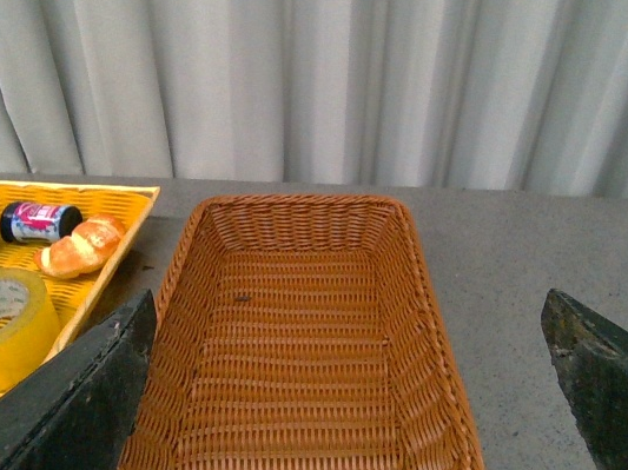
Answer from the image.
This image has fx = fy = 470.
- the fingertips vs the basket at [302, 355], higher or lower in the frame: higher
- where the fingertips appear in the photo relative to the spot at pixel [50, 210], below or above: below
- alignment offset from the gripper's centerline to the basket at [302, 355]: 0.8 cm left; 26.4 cm down
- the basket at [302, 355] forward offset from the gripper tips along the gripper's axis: 21.6 cm
